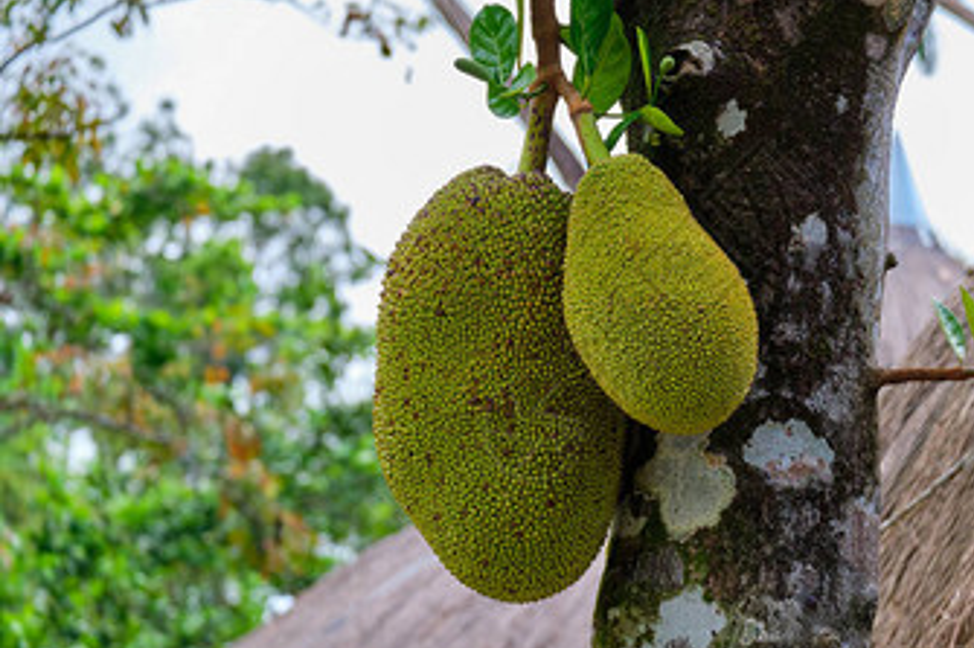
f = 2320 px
Query: Report the depth value at the green jackfruit near (495, 393). Give it in meters.
Result: It's 1.81m away.
Query: What distance is point (481, 225) from the camera at? Give it in meters.
Result: Its depth is about 1.85m.
Query: Along the viewing direction, how far away is the jackfruit stem near (539, 132)? Give it in meters.
Result: Depth: 1.93m.
Query: how far is it the jackfruit stem near (539, 132) to the twig near (553, 36)
Give it in meters.
Result: 0.09m or so.
